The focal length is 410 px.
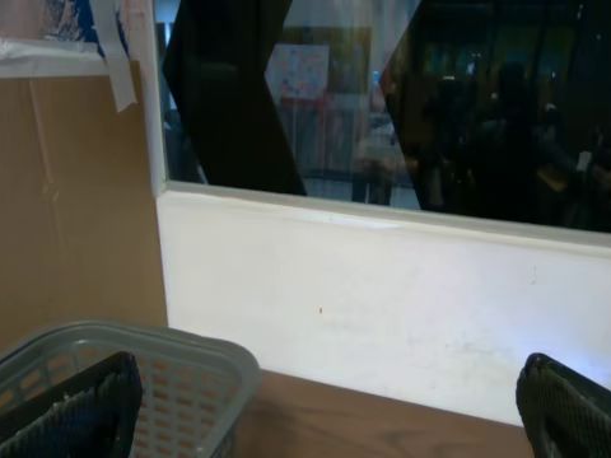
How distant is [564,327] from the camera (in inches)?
26.40

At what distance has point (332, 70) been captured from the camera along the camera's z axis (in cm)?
69.6

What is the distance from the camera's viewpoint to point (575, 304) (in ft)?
2.148

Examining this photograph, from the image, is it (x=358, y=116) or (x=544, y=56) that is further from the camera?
(x=358, y=116)

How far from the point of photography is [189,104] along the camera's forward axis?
799 millimetres

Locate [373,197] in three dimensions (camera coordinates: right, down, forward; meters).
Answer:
(0.124, -0.056, 0.740)

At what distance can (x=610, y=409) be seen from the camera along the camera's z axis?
64 millimetres

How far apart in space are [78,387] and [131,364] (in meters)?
0.020

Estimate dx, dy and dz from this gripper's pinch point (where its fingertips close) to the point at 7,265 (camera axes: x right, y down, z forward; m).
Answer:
(-0.394, 0.014, 0.461)

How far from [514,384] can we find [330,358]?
1.138ft

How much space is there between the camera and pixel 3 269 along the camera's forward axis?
1.807 feet

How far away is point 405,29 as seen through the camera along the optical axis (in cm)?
64.1

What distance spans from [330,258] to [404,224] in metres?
0.150

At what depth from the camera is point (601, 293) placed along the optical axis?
63.7 cm

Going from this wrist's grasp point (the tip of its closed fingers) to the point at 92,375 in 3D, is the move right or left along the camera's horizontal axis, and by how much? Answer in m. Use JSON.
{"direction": "left", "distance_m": 0.044}

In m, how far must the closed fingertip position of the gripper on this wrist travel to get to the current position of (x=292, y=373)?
0.824

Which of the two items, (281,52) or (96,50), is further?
(281,52)

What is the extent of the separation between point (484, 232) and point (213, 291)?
21.35 inches

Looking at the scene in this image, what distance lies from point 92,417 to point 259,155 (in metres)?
0.730

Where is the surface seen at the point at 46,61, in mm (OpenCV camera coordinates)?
(-350, -227, 572)

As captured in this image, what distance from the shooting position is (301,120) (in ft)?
2.425

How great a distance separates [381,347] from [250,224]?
34.6 centimetres

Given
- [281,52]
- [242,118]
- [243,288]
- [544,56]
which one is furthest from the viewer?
[243,288]

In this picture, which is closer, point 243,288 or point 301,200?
point 301,200

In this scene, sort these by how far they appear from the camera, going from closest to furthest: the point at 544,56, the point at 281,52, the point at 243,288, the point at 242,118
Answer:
1. the point at 544,56
2. the point at 281,52
3. the point at 242,118
4. the point at 243,288

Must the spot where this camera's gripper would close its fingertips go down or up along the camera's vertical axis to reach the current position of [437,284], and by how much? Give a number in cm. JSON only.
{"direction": "down", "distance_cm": 6.4}

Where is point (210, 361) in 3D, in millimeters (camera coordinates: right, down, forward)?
(-115, 163, 510)
